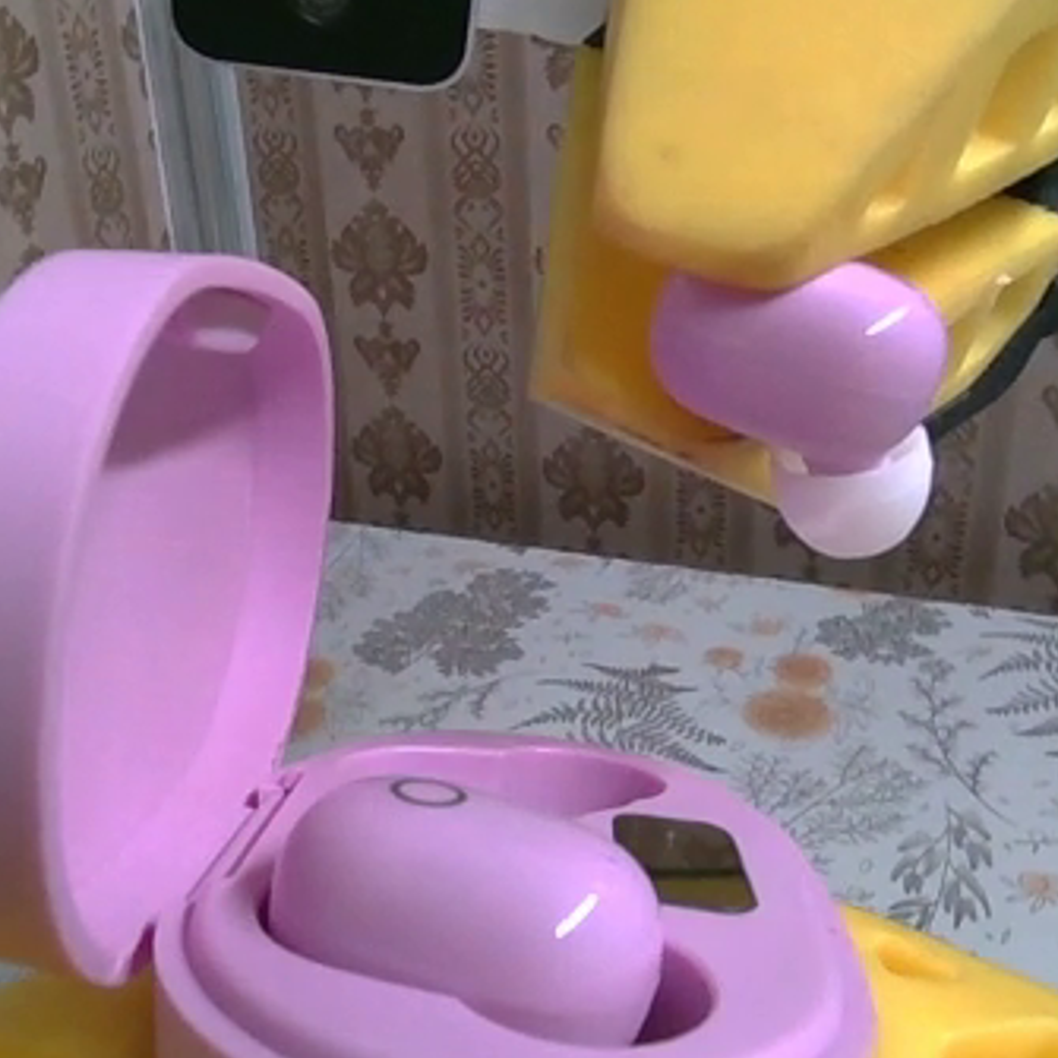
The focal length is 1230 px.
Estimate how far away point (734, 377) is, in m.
0.09
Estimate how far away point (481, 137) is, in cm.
72.9
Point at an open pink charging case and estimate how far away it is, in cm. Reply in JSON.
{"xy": [408, 1002], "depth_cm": 6.4}
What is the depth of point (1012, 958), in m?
0.43
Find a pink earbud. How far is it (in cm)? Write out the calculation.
Location: (459, 914)
Edge pixels: (289, 838), (662, 966)
Span in the image = √((662 − 289)² + (966 − 838)²) = 394 px
Real span ≈ 2.2 cm
Depth = focal length × real span / span in the image = 1230 × 2.2 / 394 = 6.9 cm
